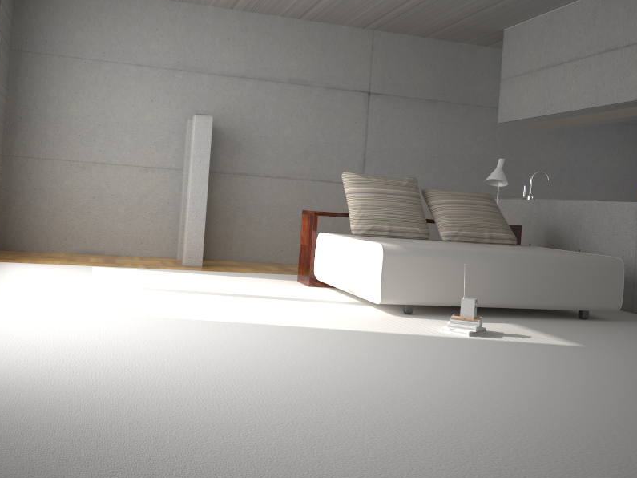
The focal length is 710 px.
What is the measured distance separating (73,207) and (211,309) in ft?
13.4

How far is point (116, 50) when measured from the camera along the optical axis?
8.32 m

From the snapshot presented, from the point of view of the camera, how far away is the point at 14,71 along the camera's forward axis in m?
8.00

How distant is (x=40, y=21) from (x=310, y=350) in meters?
6.16

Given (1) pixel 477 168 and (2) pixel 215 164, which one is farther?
(1) pixel 477 168

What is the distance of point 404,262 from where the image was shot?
525 cm

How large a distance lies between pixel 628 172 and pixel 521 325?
6.39m

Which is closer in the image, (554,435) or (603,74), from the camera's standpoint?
(554,435)

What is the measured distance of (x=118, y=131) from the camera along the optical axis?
27.5ft

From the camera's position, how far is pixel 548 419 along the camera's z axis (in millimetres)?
2839

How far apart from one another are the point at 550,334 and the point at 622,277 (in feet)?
4.13

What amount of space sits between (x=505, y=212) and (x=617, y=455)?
6404 mm

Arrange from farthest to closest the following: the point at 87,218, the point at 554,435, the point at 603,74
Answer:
the point at 87,218 > the point at 603,74 > the point at 554,435

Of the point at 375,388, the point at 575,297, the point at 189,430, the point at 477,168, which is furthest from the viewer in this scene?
the point at 477,168

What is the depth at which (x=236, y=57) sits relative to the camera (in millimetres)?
8760

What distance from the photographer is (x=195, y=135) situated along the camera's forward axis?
7.73 metres

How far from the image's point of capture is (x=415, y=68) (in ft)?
31.2

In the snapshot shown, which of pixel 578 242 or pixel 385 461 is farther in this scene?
pixel 578 242

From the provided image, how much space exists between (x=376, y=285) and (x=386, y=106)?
4.70 meters

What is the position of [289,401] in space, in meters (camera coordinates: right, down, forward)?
(-0.11, 0.63, 2.79)

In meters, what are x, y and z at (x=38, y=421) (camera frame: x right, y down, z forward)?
(-0.91, 0.59, 2.32)

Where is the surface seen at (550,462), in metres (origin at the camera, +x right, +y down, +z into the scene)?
(0.74, 0.71, 2.34)

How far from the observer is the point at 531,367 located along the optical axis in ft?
12.4
